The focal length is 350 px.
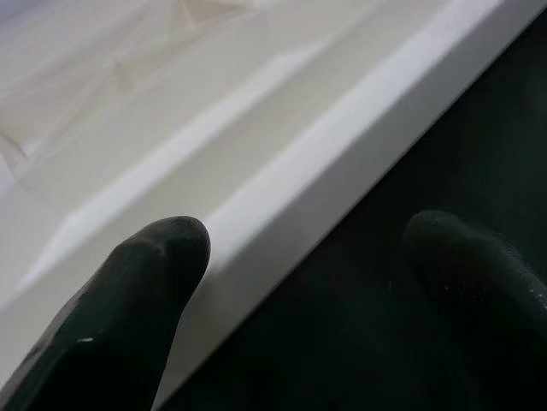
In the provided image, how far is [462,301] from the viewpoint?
0.236 ft

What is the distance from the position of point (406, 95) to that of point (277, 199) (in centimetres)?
7.3

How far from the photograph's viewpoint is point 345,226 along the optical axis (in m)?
0.140

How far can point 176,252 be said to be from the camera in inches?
3.09

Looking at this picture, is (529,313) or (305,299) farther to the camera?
(305,299)

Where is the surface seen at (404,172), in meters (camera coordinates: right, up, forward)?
(0.054, 0.014, 0.148)

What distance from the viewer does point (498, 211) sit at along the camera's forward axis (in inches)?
5.12

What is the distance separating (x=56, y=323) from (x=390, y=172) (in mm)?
130

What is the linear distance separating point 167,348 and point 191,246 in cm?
2.4

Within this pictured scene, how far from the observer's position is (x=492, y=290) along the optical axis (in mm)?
66

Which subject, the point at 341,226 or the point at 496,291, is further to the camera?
the point at 341,226

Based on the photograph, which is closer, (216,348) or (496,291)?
(496,291)

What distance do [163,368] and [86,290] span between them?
0.85 inches

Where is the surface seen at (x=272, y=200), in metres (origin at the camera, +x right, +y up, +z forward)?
(-0.001, 0.002, 0.121)

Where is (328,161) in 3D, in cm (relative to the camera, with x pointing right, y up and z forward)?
(1.9, 1.6, 12.8)

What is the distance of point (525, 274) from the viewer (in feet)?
0.216

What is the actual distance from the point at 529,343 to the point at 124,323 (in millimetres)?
68

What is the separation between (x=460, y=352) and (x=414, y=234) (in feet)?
0.100

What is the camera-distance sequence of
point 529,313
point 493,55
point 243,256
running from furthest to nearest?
point 493,55 > point 243,256 > point 529,313

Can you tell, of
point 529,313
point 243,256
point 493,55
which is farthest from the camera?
point 493,55

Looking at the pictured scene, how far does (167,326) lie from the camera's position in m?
0.069

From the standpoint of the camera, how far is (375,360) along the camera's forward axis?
11.0 cm

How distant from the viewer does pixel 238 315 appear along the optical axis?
0.124 meters
